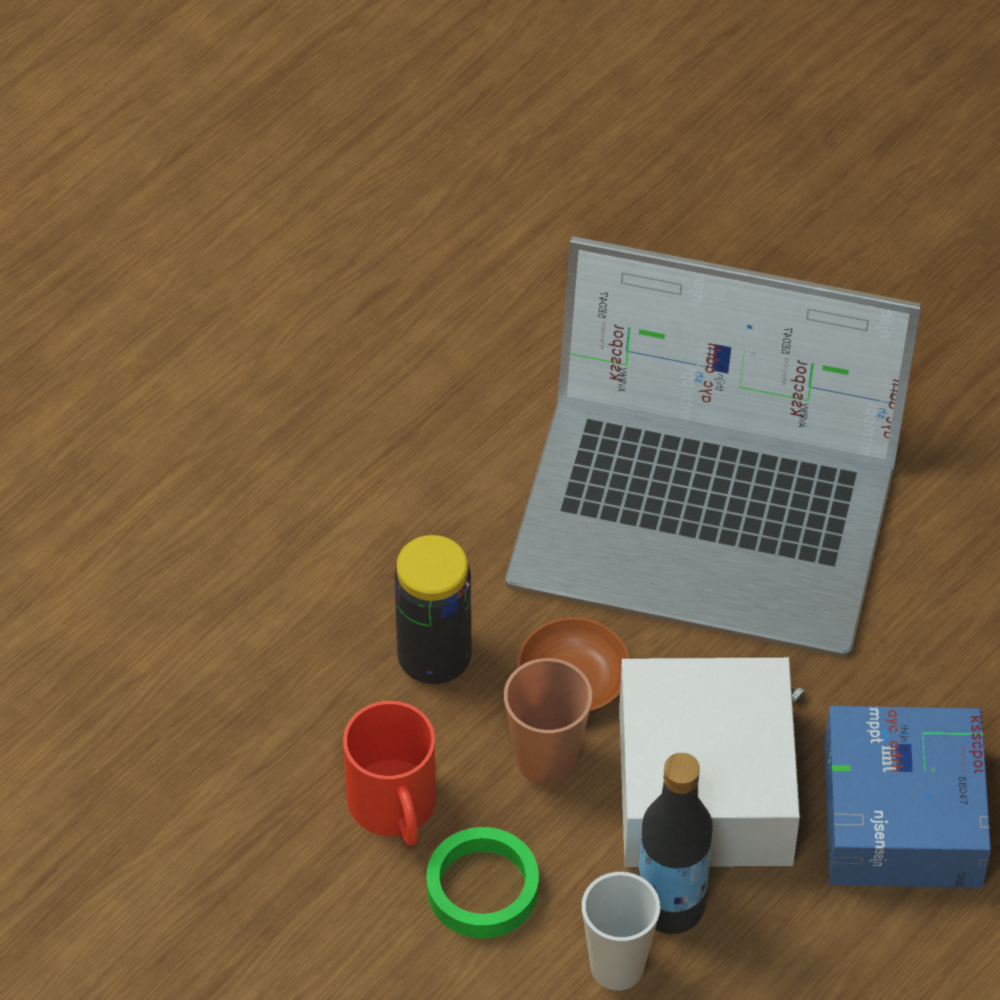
Prompt: What is the distance between the camera and the cup at x=547, y=718 (m)? No need to be exact.
Response: 3.3m

Prompt: What is the distance between the camera and the bottle at x=677, y=846 (m)? No need to be exact.
Response: 3.1m

Prompt: What is the distance between the camera and the surface at x=750, y=76 (m)? No need to be exact.
Response: 3.8m

Prompt: What is the distance between the camera and the mug at x=390, y=769 (m)? No need to be exact.
Response: 3.3m

Prompt: What is the distance between the camera and the surface at x=855, y=731 (m)? No need to be exact.
Response: 3.3m

